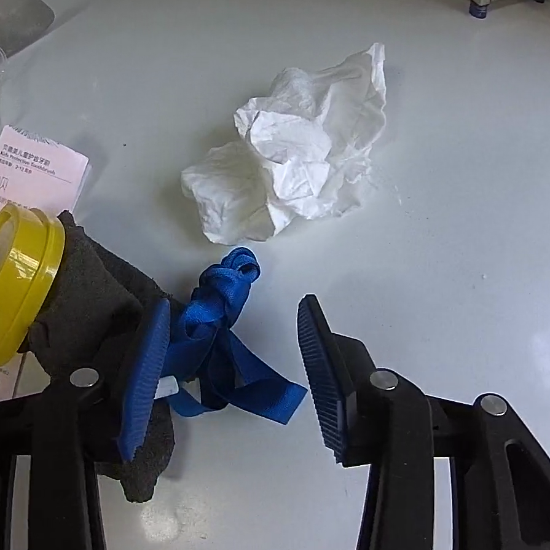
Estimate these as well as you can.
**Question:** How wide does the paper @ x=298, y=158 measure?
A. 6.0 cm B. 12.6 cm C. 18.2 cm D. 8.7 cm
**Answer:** D. 8.7 cm

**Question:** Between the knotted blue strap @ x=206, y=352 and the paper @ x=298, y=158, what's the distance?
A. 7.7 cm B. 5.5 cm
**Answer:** A. 7.7 cm

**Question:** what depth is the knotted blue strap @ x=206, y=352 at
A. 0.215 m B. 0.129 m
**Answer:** B. 0.129 m

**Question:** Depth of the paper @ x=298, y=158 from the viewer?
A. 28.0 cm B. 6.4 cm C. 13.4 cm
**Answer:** C. 13.4 cm

